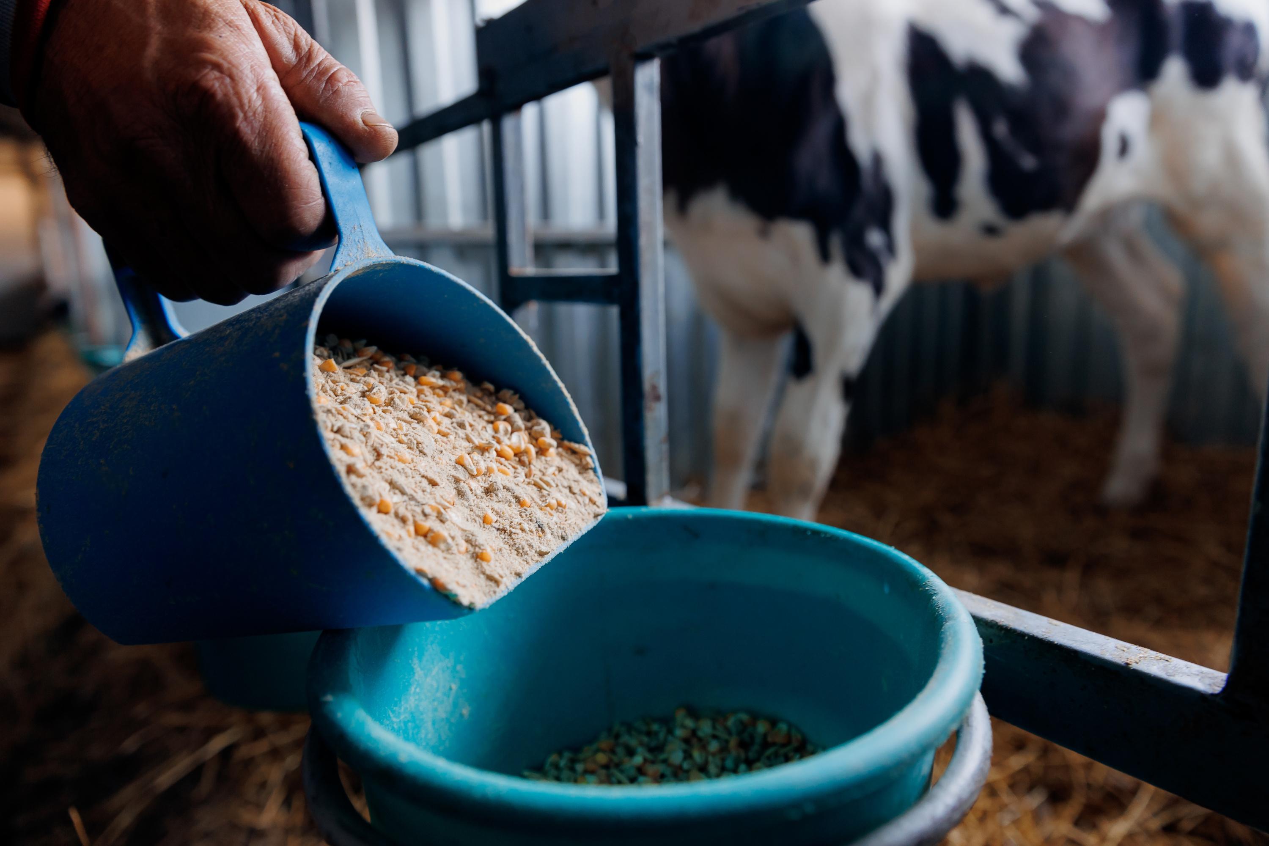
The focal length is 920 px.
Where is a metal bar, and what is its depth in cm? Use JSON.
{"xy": [640, 276], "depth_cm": 65.3}
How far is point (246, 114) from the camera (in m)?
0.449
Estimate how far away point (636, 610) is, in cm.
59.1
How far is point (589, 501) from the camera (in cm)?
51.4
